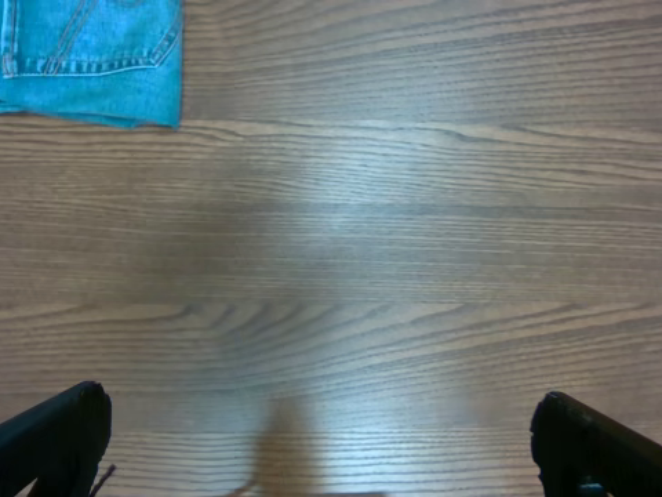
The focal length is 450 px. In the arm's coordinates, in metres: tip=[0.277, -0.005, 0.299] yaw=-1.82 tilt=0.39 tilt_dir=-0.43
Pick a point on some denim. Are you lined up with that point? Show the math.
Denim: pixel (72, 60)
Where the gripper would land: (297, 260)
Error right in the picture ≈ -0.178 m
Error up in the picture ≈ 0.160 m
Picture right, in the arm's axes = (cos(yaw), sin(yaw)) = (cos(-1.82), sin(-1.82)) = (-0.247, -0.969)
Picture up, in the arm's axes = (-sin(yaw), cos(yaw)) = (0.969, -0.247)
Move = error right × picture right + error up × picture up = -0.178 × (-0.247, -0.969) + 0.160 × (0.969, -0.247) = (0.199, 0.133) m
Goal = tip + move = (0.277, -0.005) + (0.199, 0.133) = (0.476, 0.128) m
Length of the move = √(0.199² + 0.133²) = 0.239 m
Lined up (within 0.02 m)? 0.239 ≥ 0.02, so no
